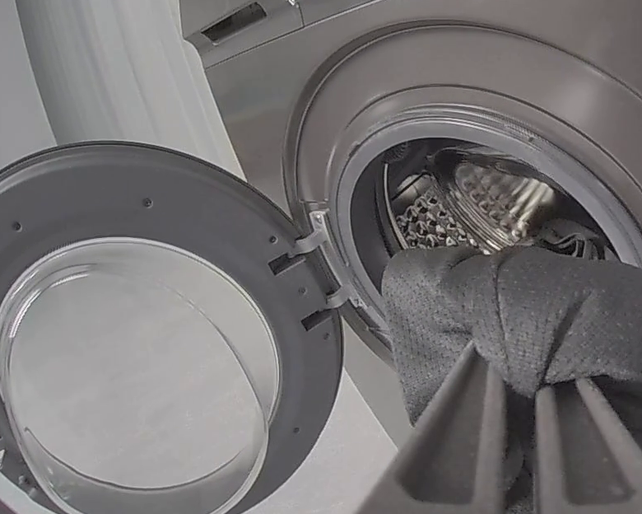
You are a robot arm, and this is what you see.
The spot at pixel column 330, row 367 lies at roughly 54.2 centimetres from the camera.
The spot at pixel column 409, row 52 lies at roughly 28.6 centimetres from the camera.
The spot at pixel column 162, row 31 lies at roughly 150.2 centimetres from the camera.
The spot at pixel column 179, row 229 lies at roughly 45.0 centimetres from the camera.
The spot at pixel column 439, row 371 lies at roughly 9.9 centimetres from the camera.
